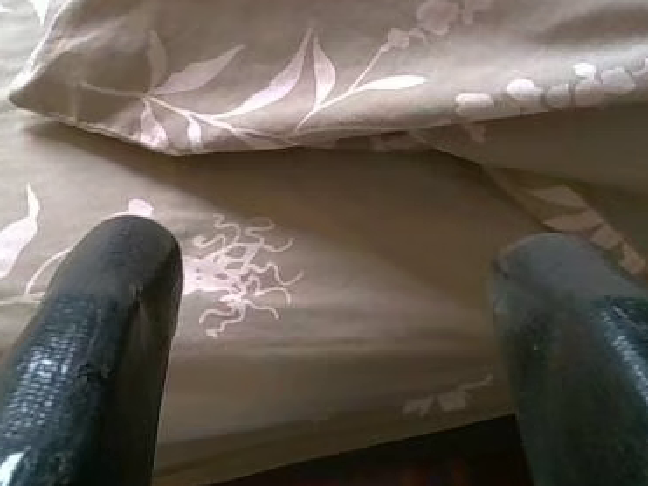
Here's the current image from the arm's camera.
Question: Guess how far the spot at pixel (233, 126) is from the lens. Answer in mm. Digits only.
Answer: 323

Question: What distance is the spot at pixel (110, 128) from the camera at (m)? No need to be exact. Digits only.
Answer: 0.35

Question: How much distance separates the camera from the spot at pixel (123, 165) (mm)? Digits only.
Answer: 356

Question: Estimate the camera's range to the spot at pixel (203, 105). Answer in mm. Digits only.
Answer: 332

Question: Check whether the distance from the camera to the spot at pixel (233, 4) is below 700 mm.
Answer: Yes

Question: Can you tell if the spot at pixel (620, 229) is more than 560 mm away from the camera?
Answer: No

